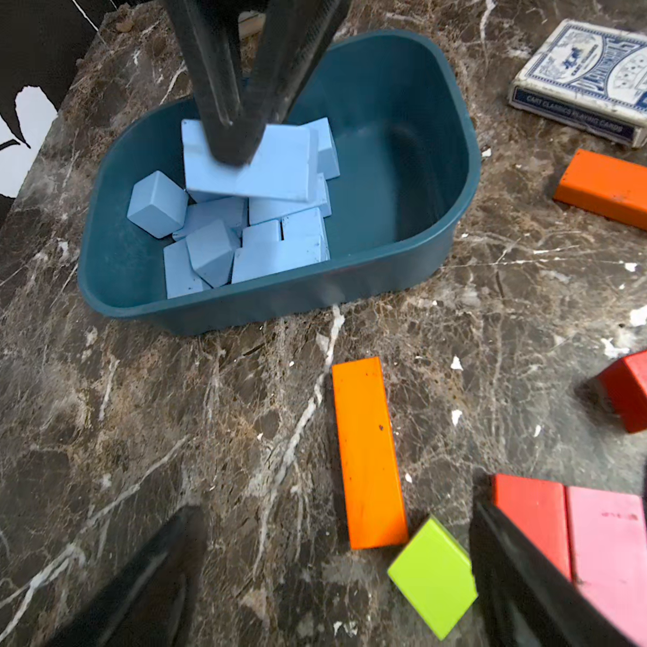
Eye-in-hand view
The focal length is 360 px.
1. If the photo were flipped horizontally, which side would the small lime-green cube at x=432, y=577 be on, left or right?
Left
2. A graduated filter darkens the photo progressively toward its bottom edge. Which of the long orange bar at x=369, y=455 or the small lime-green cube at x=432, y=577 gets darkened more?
The small lime-green cube
